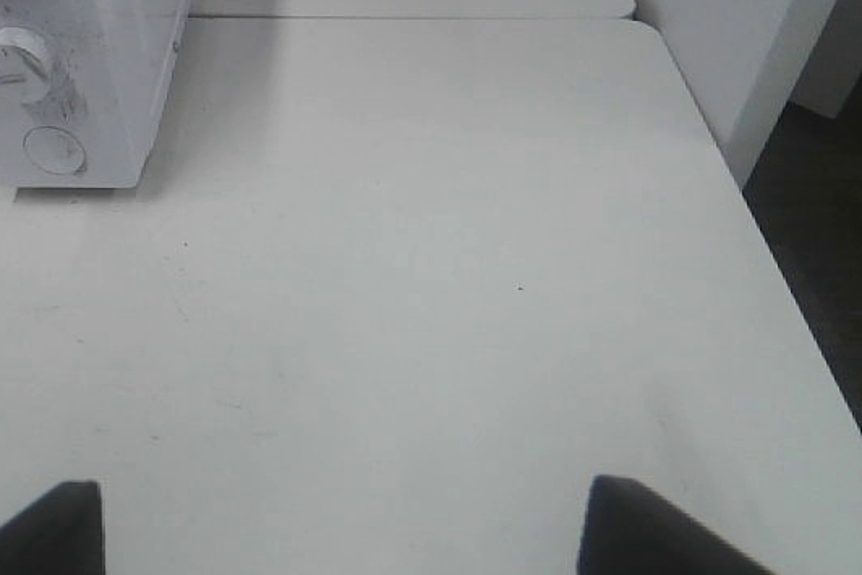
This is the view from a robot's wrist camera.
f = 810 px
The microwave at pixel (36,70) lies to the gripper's left.
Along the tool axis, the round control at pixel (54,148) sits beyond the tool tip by 40.5 cm.
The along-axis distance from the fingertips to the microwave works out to 35.9 cm.
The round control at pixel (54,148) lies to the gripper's left.
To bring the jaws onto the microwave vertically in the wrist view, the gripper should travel 4.4 cm up.
